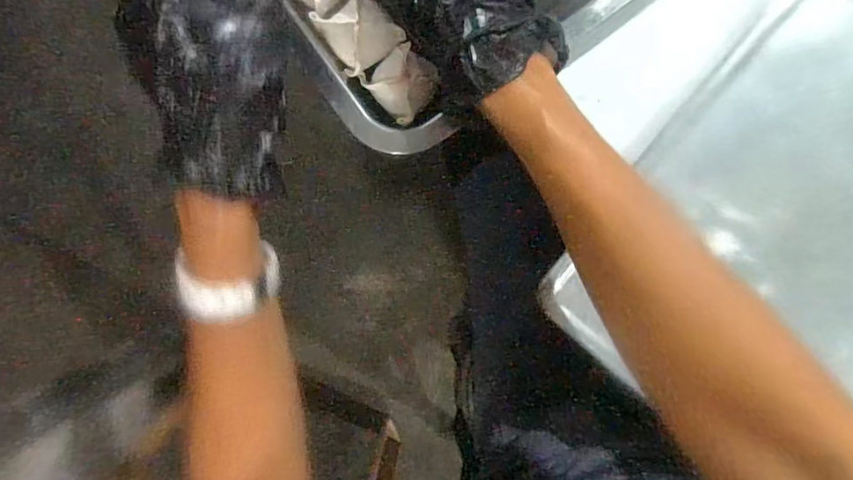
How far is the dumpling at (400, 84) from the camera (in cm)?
32.6
